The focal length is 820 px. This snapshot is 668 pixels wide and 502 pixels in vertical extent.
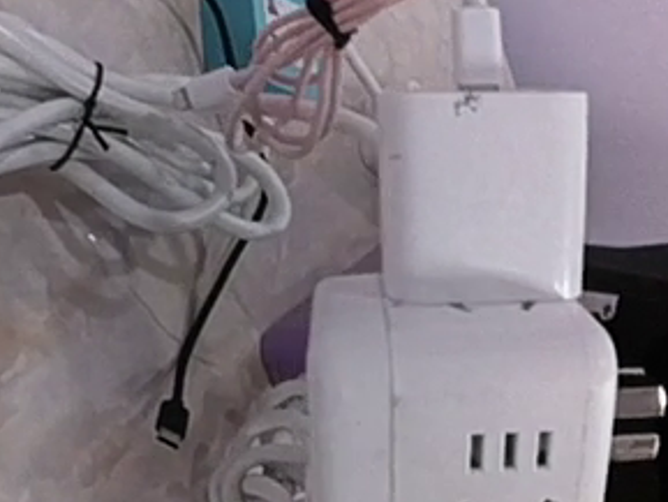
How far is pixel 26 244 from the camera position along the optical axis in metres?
0.26

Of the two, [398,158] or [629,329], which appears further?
[629,329]

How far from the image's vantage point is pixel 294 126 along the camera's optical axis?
23.8 cm

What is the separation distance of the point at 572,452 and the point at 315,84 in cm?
12.7

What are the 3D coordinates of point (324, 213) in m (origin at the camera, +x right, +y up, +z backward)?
(-0.005, 0.019, -0.410)

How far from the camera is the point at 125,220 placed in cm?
28.2

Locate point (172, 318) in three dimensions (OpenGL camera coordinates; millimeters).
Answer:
(-62, -25, -310)

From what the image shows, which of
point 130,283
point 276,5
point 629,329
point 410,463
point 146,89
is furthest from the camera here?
point 276,5

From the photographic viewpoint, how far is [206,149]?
0.29 metres

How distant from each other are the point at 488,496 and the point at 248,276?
21.8 centimetres

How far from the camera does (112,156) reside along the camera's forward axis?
0.885ft

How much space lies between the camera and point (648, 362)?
0.22 m

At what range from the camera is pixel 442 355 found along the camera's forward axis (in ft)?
0.48

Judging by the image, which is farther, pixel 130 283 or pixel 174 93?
pixel 130 283

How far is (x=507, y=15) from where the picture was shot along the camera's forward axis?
75.1 centimetres

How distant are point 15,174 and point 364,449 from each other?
0.17 meters

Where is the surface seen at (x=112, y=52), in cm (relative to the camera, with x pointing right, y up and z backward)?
(-8.7, 8.0, -31.1)

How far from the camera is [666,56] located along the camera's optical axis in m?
0.69

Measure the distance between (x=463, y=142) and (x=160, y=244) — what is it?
7.22 inches

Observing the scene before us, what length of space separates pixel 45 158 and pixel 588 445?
187 millimetres

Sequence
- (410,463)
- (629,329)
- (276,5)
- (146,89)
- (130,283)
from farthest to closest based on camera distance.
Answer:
1. (276,5)
2. (130,283)
3. (146,89)
4. (629,329)
5. (410,463)

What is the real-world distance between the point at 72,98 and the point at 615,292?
0.17 m
